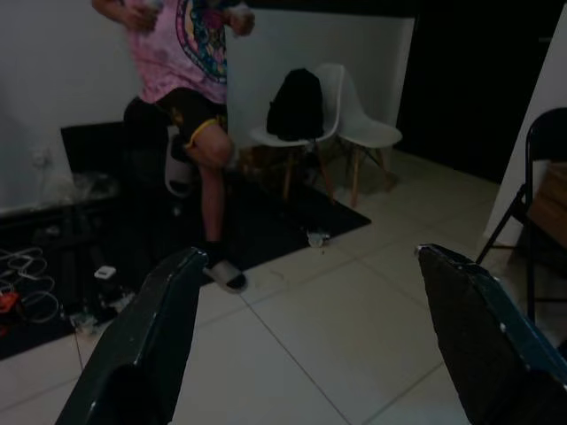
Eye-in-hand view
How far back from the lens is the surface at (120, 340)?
I'd estimate 0.068 meters.
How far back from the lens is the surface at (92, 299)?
I'd estimate 1.225 meters.
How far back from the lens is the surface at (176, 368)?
I'd estimate 0.082 meters.
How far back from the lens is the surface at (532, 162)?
I'd estimate 1.245 meters.
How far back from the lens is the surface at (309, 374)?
I'd estimate 1.067 meters.
